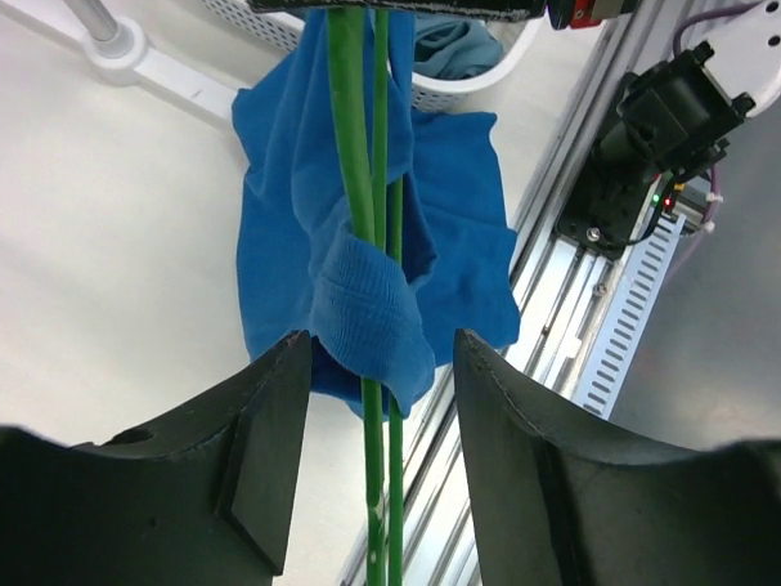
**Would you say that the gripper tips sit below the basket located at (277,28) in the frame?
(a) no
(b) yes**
b

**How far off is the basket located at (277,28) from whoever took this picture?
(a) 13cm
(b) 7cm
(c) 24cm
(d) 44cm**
d

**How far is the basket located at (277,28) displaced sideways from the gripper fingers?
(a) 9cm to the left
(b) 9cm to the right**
a

